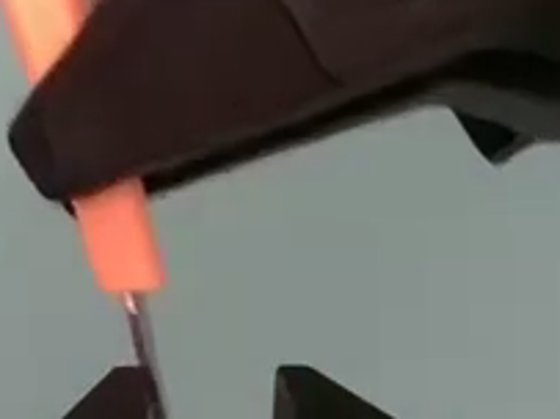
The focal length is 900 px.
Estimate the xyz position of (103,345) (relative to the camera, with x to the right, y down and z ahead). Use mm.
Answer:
(-69, 53, 339)

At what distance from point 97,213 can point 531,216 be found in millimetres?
371

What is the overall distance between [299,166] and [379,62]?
0.296 m

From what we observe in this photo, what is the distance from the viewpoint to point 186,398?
0.352 m

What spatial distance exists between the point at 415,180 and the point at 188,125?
33.0cm

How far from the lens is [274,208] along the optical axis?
38.4 cm

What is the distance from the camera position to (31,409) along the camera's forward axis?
32.1 centimetres

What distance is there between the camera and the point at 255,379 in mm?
368

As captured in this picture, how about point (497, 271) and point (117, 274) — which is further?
point (497, 271)

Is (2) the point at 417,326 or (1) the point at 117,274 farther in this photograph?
(2) the point at 417,326

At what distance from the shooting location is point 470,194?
43.5 cm

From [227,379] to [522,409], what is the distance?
150 mm

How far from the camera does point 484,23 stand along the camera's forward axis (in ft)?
0.317

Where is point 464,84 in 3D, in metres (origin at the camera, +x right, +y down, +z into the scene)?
(0.021, -0.015, 0.113)

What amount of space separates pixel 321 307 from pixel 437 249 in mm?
66

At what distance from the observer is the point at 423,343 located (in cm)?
41.0

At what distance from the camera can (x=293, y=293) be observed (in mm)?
383

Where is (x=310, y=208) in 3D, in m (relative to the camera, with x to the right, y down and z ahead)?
(0.011, 0.000, 0.392)

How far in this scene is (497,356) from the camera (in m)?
0.429

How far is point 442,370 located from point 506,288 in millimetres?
53
